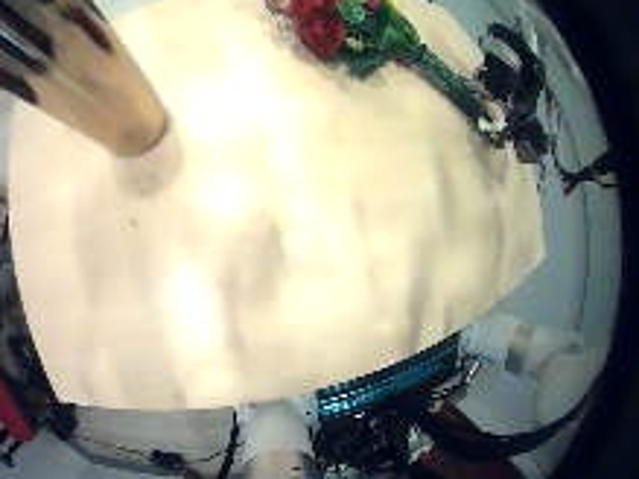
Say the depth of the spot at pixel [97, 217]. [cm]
about 19.1 cm

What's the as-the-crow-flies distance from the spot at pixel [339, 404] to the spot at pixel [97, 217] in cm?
about 52.4 cm

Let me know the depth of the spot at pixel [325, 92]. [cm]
about 29.8 cm

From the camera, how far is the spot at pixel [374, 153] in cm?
about 31.7 cm

